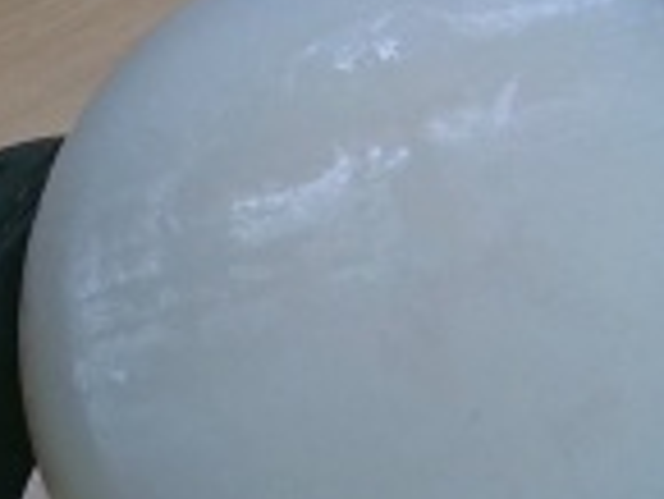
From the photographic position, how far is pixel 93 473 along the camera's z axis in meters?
0.070

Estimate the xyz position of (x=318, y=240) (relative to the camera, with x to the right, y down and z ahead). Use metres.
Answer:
(-0.001, -0.001, 0.071)

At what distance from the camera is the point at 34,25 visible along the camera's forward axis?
0.249 meters

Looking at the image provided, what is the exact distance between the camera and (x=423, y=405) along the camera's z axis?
6.8 cm

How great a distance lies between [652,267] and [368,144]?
2.2 cm

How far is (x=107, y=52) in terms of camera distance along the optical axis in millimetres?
246

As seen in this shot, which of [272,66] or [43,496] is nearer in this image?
[272,66]

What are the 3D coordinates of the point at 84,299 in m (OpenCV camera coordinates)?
(-0.018, 0.004, 0.072)

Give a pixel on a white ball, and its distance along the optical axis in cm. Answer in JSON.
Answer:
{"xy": [455, 318], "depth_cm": 6.9}

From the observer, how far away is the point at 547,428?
0.223 ft

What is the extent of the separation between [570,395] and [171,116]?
3.5 centimetres

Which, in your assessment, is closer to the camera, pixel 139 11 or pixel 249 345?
pixel 249 345

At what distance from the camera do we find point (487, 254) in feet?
0.231

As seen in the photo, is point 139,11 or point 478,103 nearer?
point 478,103

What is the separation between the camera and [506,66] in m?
0.075

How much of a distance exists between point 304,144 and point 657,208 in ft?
0.085

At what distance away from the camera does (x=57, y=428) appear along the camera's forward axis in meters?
0.072
